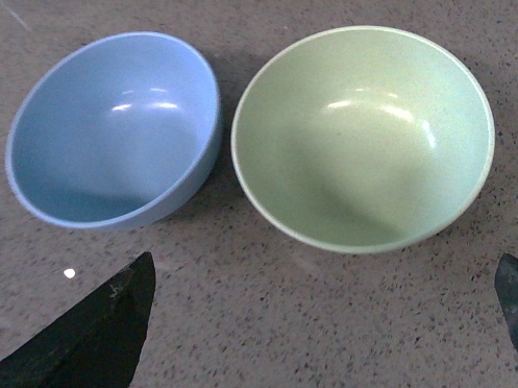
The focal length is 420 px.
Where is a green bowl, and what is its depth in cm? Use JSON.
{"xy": [363, 142], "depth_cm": 27.0}
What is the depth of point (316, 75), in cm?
25.8
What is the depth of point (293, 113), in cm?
26.1
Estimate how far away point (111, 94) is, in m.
0.29
